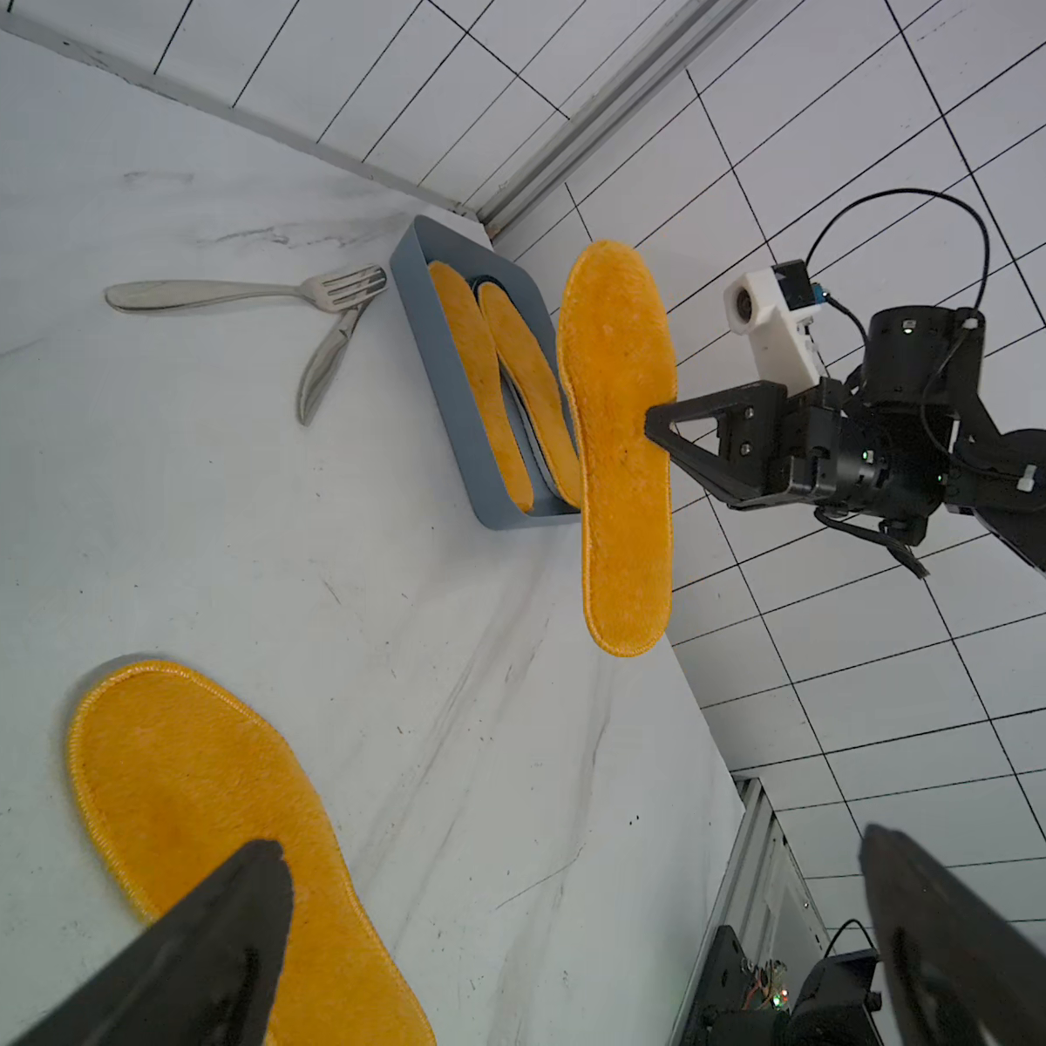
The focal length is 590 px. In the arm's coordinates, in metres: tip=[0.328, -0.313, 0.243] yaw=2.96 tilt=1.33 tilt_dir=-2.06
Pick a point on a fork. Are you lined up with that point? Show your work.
Fork: pixel (336, 292)
Going straight down, the gripper lands at: (57, 969)
Error right in the image ≈ -0.011 m, after correcting for the viewing angle (in raw pixels, the point is right of the landing spot)
Error up in the image ≈ 0.389 m
Image right, in the arm's axes = (cos(yaw), sin(yaw)) = (cos(2.96), sin(2.96)) = (-0.984, 0.181)
Image up, in the arm's axes = (-sin(yaw), cos(yaw)) = (-0.181, -0.984)
Move = error right · image right + error up · image up = -0.011 · (-0.984, 0.181) + 0.389 · (-0.181, -0.984) = (-0.060, -0.385) m
Target = tip + move = (0.328, -0.313) + (-0.060, -0.385) = (0.268, -0.698) m
Length of the move = √((-0.060)² + (-0.385)²) = 0.390 m
Lined up (within 0.02 m)? 0.390 ≥ 0.02, so no
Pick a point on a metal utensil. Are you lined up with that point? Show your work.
Metal utensil: pixel (324, 361)
Going straight down, the gripper lands at: (57, 969)
Error right in the image ≈ 0.001 m
Error up in the image ≈ 0.326 m
Image right, in the arm's axes = (cos(yaw), sin(yaw)) = (cos(2.96), sin(2.96)) = (-0.984, 0.181)
Image up, in the arm's axes = (-sin(yaw), cos(yaw)) = (-0.181, -0.984)
Move = error right · image right + error up · image up = 0.001 · (-0.984, 0.181) + 0.326 · (-0.181, -0.984) = (-0.060, -0.321) m
Target = tip + move = (0.328, -0.313) + (-0.060, -0.321) = (0.268, -0.634) m
Length of the move = √((-0.060)² + (-0.321)²) = 0.327 m
Lined up (within 0.02 m)? 0.327 ≥ 0.02, so no
